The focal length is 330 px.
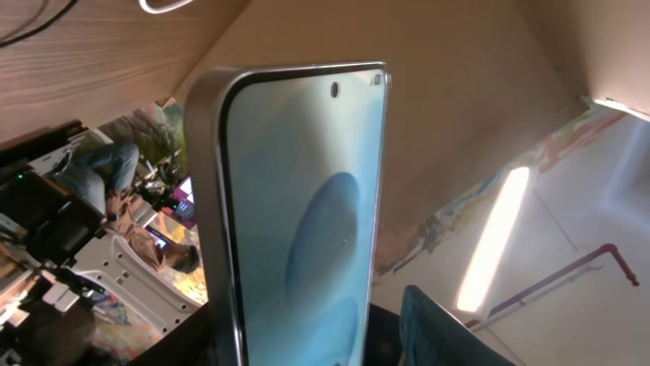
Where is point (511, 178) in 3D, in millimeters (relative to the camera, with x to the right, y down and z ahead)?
(1572, -49, 2770)

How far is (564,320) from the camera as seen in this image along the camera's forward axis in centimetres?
280.4

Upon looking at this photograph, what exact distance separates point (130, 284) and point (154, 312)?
4.9 cm

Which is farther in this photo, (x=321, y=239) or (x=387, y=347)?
(x=387, y=347)

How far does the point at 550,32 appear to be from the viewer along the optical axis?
0.729 metres

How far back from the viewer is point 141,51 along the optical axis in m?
0.514

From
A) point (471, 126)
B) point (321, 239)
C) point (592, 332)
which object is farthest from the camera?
point (592, 332)

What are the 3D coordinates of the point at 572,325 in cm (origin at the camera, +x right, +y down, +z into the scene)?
(210.4, 120.6, 277.5)

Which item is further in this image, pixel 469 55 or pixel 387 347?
pixel 469 55

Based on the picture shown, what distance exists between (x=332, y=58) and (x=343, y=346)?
0.795 m

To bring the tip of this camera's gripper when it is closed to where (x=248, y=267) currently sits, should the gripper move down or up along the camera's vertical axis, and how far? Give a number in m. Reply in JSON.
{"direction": "up", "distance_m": 0.017}

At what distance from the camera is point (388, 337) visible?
208mm

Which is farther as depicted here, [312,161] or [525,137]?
[525,137]

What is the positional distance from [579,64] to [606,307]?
2943mm

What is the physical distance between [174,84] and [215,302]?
2.951 feet

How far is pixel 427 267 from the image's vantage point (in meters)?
3.382

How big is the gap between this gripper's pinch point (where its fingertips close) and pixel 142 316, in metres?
0.417

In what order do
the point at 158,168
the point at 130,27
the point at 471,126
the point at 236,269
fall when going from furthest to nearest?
the point at 158,168
the point at 471,126
the point at 130,27
the point at 236,269

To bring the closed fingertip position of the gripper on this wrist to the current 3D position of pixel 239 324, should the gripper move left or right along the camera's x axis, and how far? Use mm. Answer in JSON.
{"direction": "left", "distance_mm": 17}

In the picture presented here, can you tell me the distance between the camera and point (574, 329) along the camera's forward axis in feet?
9.061

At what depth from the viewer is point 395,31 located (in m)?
0.790

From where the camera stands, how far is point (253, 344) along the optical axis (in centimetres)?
7.3

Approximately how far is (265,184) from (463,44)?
0.881m

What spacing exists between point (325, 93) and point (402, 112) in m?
0.845

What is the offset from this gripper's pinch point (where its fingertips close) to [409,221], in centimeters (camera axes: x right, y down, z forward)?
(26.5, 8.2, 93.7)

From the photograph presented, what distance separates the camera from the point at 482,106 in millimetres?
862

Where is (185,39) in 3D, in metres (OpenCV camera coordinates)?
(-0.269, -0.279, 0.628)
